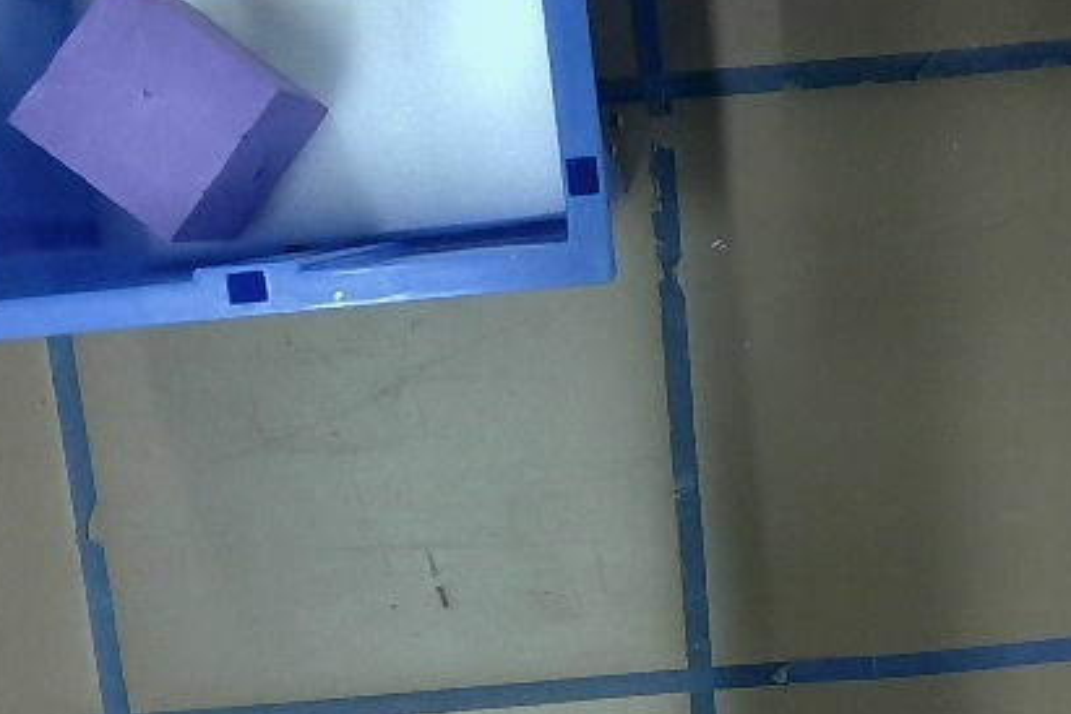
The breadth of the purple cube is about 79 millimetres.
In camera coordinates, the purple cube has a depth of 366 millimetres.
